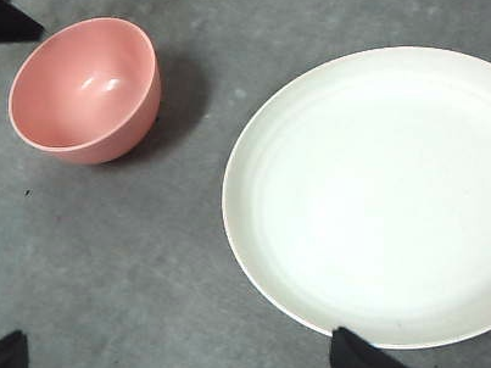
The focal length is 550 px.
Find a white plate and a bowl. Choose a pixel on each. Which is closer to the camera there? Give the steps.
White plate: at (392, 183), depth ~ 35.0 cm
Bowl: at (87, 89), depth ~ 45.9 cm
Depths: 35.0 < 45.9
Closer: white plate
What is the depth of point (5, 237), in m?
0.436
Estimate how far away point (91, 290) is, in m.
0.390
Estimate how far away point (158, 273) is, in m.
0.379
